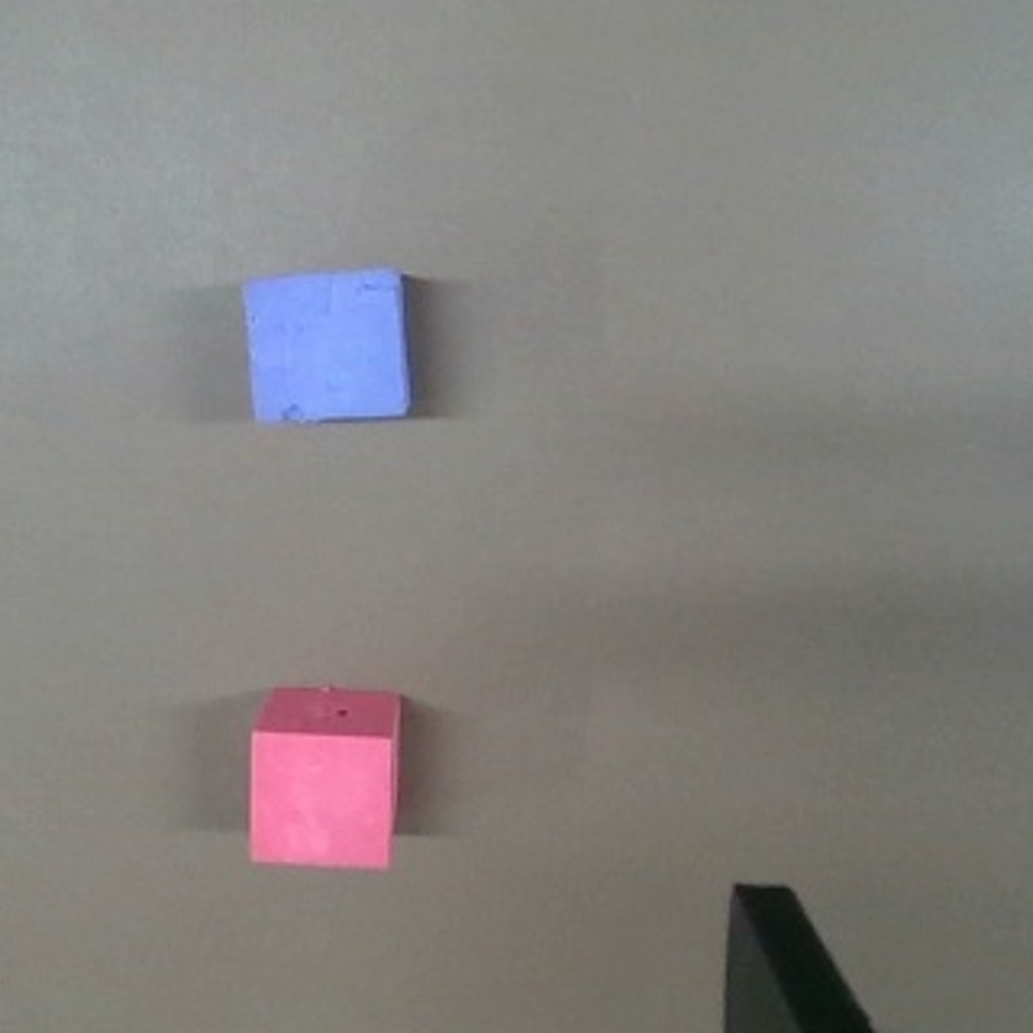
If pixels are streamed from the bottom row upward, does the purple-blue cube located at (x=327, y=347) arrive before the red-pink cube located at (x=327, y=779)? -> no
If the robot kept only the left half of the image, would the red-pink cube located at (x=327, y=779) still be visible? -> yes
